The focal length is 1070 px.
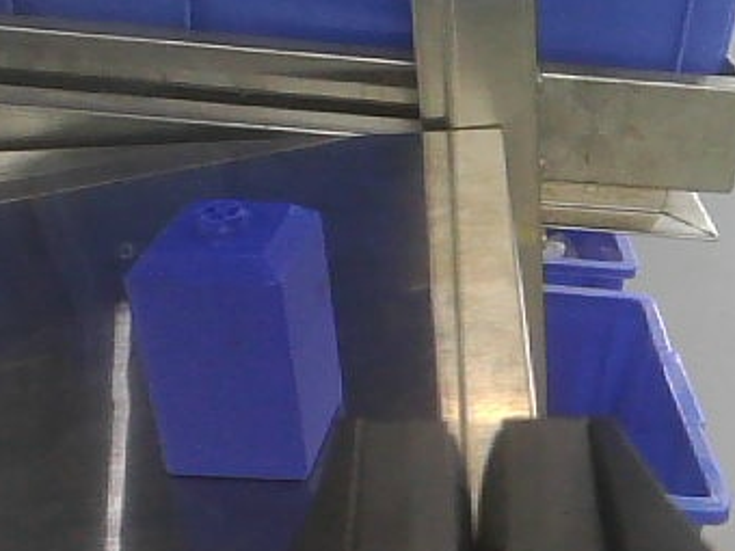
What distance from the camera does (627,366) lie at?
49.19 inches

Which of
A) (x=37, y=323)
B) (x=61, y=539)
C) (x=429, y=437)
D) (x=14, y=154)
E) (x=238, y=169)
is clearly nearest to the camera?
(x=429, y=437)

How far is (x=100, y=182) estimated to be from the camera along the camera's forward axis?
550 mm

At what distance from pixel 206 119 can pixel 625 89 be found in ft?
0.778

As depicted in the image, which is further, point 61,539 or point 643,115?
point 643,115

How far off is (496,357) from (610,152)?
287mm

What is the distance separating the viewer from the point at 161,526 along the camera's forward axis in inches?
12.39

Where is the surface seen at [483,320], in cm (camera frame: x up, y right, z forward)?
(-1.7, 4.3, 39.8)

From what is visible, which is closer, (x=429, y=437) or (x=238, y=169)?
(x=429, y=437)

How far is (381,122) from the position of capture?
58.9cm

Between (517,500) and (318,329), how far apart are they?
23.3cm

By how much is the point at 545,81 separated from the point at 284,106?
0.150 meters

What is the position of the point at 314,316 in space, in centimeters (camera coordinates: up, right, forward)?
(-1.2, -1.5, 32.4)

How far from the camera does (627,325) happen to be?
4.036 ft

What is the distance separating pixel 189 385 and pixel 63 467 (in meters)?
0.056

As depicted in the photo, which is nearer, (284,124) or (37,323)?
(37,323)

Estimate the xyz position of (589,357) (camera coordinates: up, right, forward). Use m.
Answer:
(-0.098, 0.263, 1.256)

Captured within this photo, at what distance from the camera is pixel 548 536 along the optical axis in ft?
0.306

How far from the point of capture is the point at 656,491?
0.098m

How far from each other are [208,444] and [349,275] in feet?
0.414

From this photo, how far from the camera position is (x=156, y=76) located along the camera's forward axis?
619 mm

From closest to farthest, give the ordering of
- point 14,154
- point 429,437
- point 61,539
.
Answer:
1. point 429,437
2. point 61,539
3. point 14,154

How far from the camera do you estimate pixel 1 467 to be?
0.348 metres
